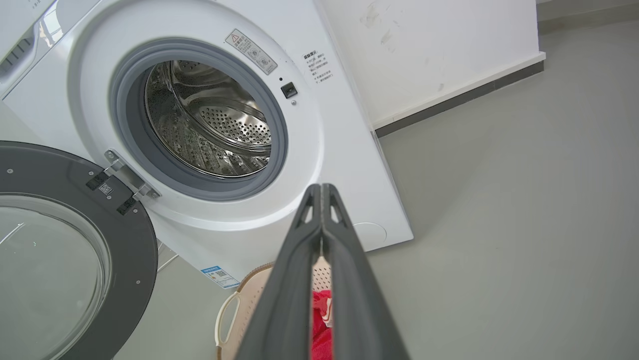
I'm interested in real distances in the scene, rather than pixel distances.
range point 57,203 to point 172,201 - 8.0 in
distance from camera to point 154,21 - 14.2 in
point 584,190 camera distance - 20.8 in
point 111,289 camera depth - 18.6 in
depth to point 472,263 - 21.0 in
